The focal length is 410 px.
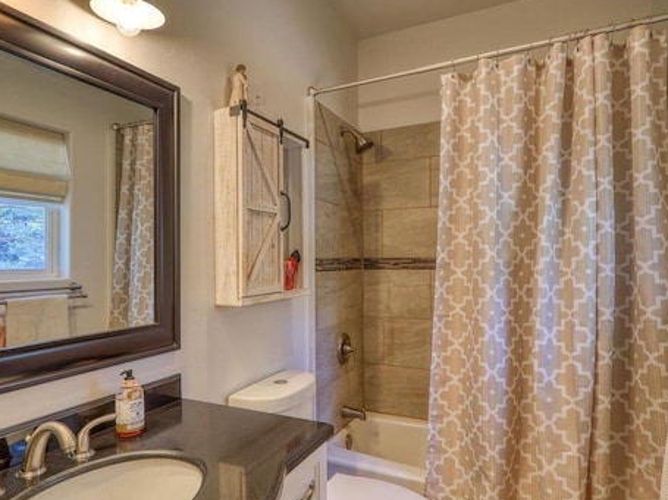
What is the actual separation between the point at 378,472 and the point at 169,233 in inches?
56.0

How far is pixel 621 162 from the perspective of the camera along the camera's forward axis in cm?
177

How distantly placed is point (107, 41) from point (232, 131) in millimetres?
439

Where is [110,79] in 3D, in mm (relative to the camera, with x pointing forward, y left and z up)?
(1070, 600, 454)

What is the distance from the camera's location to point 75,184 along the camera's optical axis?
99cm

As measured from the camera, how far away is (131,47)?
3.75 feet

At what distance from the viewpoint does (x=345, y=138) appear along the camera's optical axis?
2.53 m

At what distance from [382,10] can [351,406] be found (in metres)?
2.33

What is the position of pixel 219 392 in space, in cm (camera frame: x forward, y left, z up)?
(140, 41, -51)

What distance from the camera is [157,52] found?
123 centimetres

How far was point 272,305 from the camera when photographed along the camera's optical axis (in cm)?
173

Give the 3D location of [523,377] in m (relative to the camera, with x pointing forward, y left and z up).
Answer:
(1.83, -0.82, -0.56)

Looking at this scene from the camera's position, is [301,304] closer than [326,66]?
Yes

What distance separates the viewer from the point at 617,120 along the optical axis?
5.86ft

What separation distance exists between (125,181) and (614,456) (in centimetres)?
207

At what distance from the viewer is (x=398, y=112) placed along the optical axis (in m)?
2.67

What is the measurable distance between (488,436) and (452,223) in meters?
0.94

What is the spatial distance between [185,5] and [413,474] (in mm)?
2093

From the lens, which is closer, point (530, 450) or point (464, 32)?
point (530, 450)

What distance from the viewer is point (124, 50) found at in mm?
1121

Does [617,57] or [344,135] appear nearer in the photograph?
[617,57]
